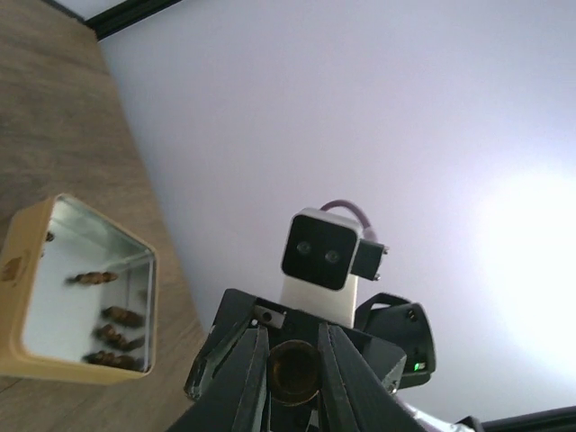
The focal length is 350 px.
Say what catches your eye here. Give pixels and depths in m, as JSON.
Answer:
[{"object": "yellow-rimmed tin", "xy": [63, 369], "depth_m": 0.349}]

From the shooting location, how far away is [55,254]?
16.76 inches

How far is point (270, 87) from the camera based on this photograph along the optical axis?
0.69 m

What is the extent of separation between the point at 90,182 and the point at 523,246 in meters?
0.75

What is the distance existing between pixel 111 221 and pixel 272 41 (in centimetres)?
45.2

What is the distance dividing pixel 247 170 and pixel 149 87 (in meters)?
0.27

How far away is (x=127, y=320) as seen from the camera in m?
0.48

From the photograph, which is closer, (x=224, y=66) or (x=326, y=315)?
(x=326, y=315)

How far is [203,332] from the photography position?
2.302 ft

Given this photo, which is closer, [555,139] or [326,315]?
[326,315]

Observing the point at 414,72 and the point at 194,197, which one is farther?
the point at 194,197

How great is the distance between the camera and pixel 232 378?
6.6 cm

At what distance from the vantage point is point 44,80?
50.4 cm

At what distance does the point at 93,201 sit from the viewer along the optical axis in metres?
0.52

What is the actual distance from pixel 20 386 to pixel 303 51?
650mm

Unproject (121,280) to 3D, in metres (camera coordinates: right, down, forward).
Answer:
(-0.253, 0.091, 0.520)

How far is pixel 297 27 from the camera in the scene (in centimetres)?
66.5

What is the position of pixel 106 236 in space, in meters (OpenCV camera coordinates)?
(-0.256, 0.024, 0.484)
